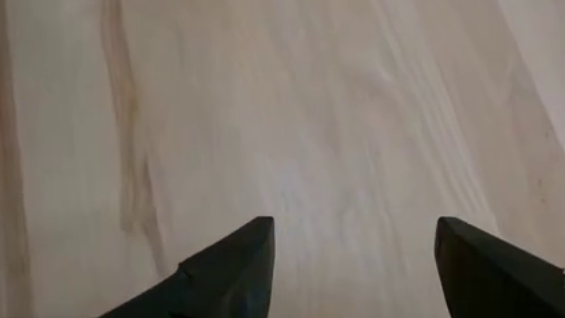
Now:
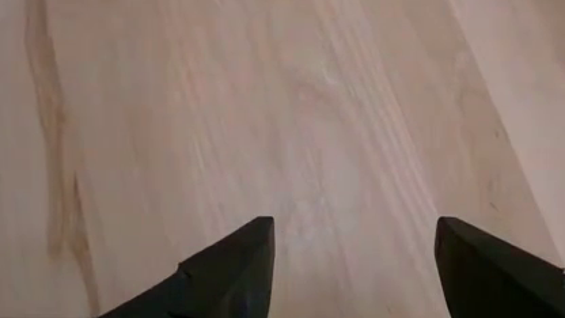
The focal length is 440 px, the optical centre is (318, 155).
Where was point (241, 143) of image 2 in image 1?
[301, 133]
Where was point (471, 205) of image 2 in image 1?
[522, 200]
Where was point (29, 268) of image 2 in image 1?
[103, 243]
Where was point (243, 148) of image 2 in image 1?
[303, 138]
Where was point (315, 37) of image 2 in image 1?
[371, 35]
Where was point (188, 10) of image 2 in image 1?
[251, 6]
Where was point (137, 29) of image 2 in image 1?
[204, 23]
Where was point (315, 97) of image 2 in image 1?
[371, 91]
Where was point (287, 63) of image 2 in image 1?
[344, 58]
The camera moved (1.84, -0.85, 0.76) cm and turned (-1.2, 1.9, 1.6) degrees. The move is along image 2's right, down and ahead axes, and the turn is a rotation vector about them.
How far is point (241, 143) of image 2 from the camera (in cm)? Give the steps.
Same point in image 1: (301, 133)
Lens distortion: small
With the camera's turn undone = (301, 133) rotated by (1.2, -1.9, -1.6) degrees = (286, 124)
Parallax in x = 286 - 241 = 45 px
Pixels from centre = 286 - 318 = -32 px
Depth = (focal length * move right - pixels from centre * move ahead) / parallax = (440 * 1.84 - (-32) * 0.76) / 45 = (809.6 - (-24.32)) / 45 = 833.92 / 45 = 18.5 cm
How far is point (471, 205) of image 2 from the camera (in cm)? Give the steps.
Same point in image 1: (522, 200)
Lens distortion: small
With the camera's turn undone = (522, 200) rotated by (1.2, -1.9, -1.6) degrees = (505, 185)
Parallax in x = 505 - 471 = 34 px
Pixels from centre = 505 - 318 = 187 px
Depth = (focal length * move right - pixels from centre * move ahead) / parallax = (440 * 1.84 - 187 * 0.76) / 34 = (809.6 - 142.12) / 34 = 667.48 / 34 = 19.6 cm
